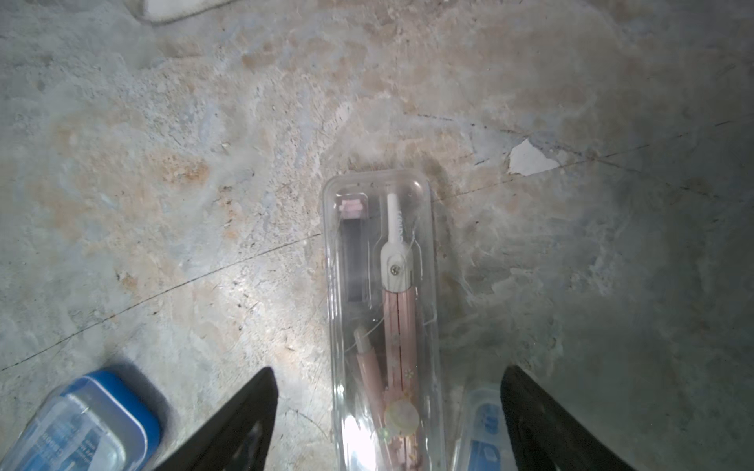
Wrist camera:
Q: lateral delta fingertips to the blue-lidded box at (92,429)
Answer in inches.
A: 5.1 left
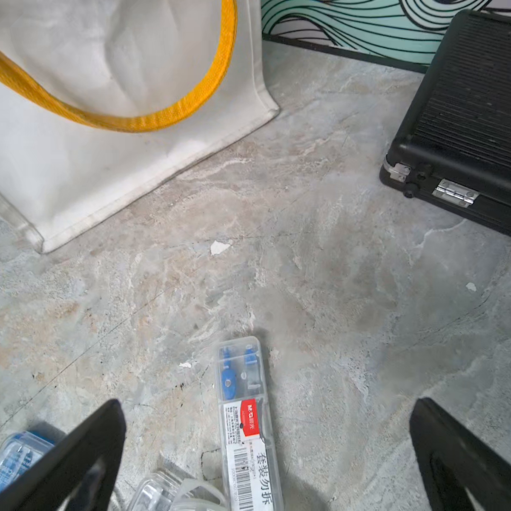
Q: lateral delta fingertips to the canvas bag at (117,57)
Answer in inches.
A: 4.7 left
